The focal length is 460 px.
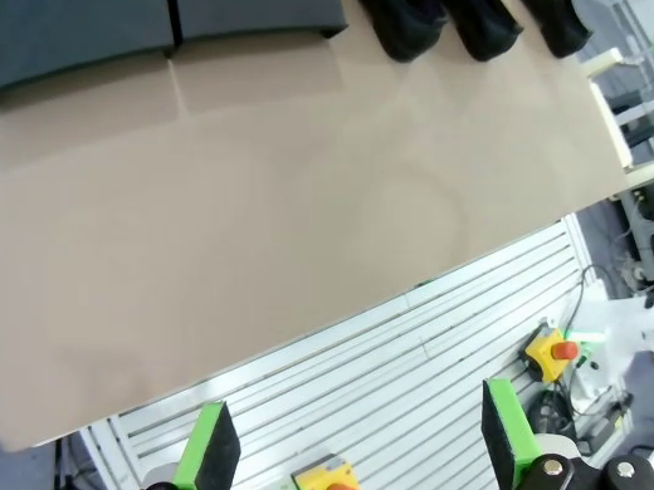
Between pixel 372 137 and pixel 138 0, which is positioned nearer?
pixel 138 0

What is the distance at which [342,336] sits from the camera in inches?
26.47

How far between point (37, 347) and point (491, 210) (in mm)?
624

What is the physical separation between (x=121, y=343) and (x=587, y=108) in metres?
0.975

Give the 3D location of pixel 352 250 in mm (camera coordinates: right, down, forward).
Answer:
(31, 7, 553)

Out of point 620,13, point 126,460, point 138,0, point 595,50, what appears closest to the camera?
point 138,0

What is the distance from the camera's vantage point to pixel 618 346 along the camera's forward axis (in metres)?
0.767

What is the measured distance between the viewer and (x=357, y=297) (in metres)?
0.542

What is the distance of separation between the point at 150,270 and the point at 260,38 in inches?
12.97

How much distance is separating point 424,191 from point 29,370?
52.9 centimetres

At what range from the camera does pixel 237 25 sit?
47.5 cm

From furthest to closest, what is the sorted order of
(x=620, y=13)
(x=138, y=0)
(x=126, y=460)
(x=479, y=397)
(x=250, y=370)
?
(x=620, y=13) → (x=479, y=397) → (x=250, y=370) → (x=126, y=460) → (x=138, y=0)

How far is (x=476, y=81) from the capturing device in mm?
713

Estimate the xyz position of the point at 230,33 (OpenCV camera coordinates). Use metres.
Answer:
(-0.111, -0.241, 0.476)

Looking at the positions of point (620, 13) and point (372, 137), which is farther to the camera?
point (620, 13)

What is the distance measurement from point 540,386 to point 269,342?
2.004 ft

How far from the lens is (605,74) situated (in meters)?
2.544

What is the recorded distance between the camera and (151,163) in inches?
18.62

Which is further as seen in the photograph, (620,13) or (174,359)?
(620,13)

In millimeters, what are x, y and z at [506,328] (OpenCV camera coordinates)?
(338, 156, 809)

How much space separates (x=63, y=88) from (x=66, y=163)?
94 millimetres

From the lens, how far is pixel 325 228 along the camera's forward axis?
0.543m

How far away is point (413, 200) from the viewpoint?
0.605 m
